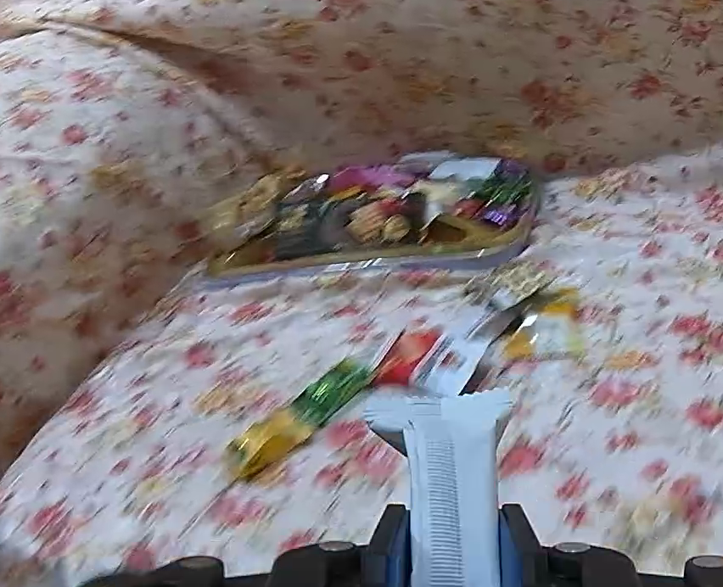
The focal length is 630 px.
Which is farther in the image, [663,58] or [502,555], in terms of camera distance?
[663,58]

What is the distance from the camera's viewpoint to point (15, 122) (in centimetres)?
55.2

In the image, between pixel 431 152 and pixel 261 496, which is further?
pixel 431 152

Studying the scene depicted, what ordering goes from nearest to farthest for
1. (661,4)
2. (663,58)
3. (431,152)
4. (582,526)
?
(582,526)
(661,4)
(663,58)
(431,152)

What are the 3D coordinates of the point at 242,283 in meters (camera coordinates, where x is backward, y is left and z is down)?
(-0.573, 0.109, -0.010)

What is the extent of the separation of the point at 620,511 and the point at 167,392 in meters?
0.340

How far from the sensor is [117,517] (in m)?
0.360

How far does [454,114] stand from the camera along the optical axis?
0.623m

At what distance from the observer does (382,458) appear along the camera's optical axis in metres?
0.348

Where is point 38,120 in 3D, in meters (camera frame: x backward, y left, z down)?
(-0.565, 0.329, -0.180)

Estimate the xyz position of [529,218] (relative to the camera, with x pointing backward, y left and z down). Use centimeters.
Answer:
(-52.9, -14.2, -6.6)

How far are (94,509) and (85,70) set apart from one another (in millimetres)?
472

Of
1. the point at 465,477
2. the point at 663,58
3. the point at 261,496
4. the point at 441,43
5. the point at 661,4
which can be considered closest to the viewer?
the point at 465,477

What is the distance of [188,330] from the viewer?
0.559 metres

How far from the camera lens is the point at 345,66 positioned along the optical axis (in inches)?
24.19

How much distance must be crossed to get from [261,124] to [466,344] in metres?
0.426

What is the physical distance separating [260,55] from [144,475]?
43.9 centimetres

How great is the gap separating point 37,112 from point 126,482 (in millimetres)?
397

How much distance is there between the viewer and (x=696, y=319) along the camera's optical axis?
0.380 m

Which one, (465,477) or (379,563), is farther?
(465,477)

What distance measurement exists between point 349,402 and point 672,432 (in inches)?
7.91

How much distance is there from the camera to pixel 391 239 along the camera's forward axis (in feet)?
1.713

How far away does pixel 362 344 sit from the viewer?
45.7cm
